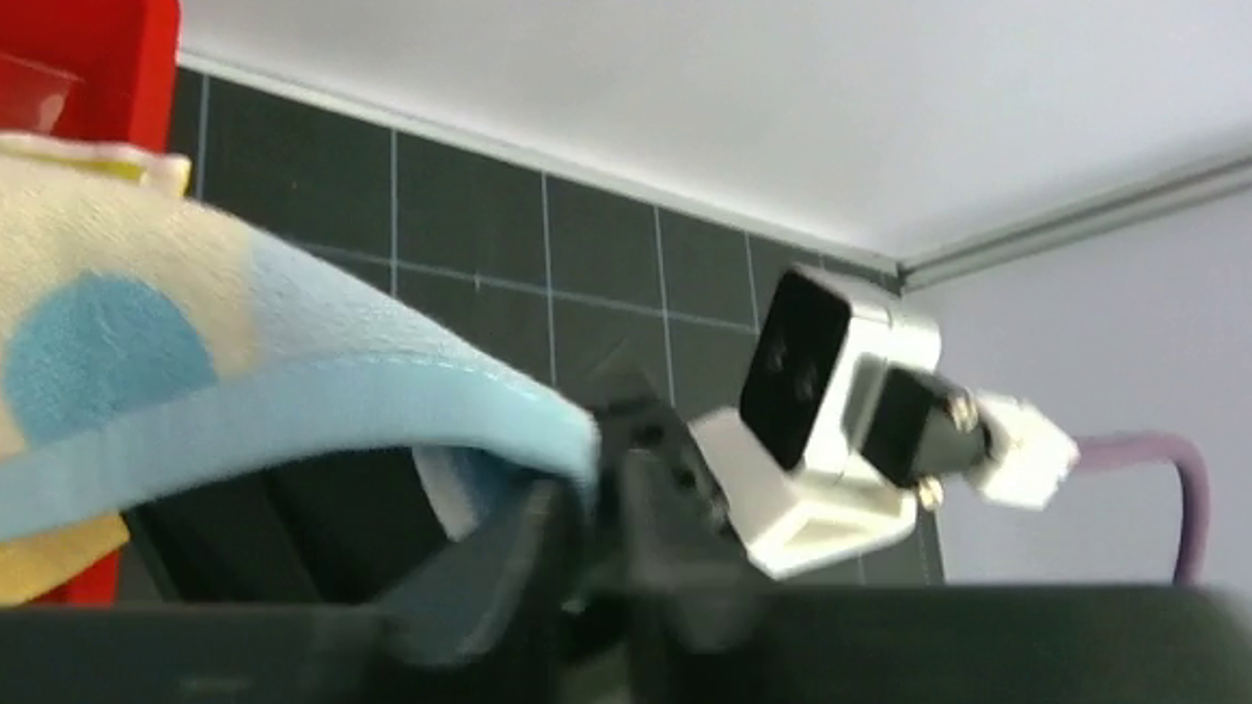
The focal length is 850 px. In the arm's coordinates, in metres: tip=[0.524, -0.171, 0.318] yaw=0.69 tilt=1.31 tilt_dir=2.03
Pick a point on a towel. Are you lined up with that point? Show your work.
Towel: at (128, 346)
Where the gripper would land, going straight down: (593, 460)
Gap right in the image ~ -0.071 m
Gap up in the image ~ 0.012 m
Image right, in the arm's axes = (cos(yaw), sin(yaw)) = (cos(0.69), sin(0.69)) = (0.771, 0.637)
Image up, in the arm's axes = (-sin(yaw), cos(yaw)) = (-0.637, 0.771)
Move = gap right * image right + gap up * image up = -0.071 * (0.771, 0.637) + 0.012 * (-0.637, 0.771) = (-0.062, -0.036) m
New position = tip + move = (0.524, -0.171) + (-0.062, -0.036) = (0.462, -0.207) m
Distance to move = sqrt((-0.062)**2 + (-0.036)**2) = 0.072 m
Lined up (within 0.02 m)? 0.072 >= 0.02, so no
